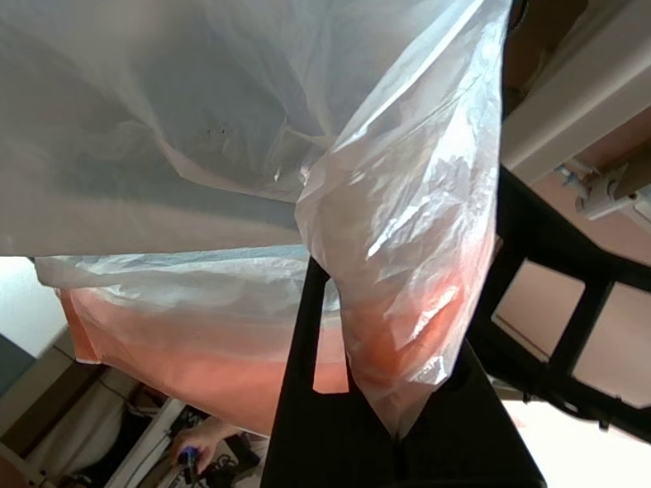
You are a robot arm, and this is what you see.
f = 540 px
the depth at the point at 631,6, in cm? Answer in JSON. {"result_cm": 56.9}
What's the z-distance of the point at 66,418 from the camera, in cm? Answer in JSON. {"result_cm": 124.8}
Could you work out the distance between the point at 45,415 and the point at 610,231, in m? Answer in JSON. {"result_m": 1.350}
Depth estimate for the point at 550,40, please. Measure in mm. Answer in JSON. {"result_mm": 825}
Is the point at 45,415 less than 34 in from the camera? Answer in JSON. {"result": false}
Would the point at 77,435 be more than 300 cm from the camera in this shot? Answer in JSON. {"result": false}
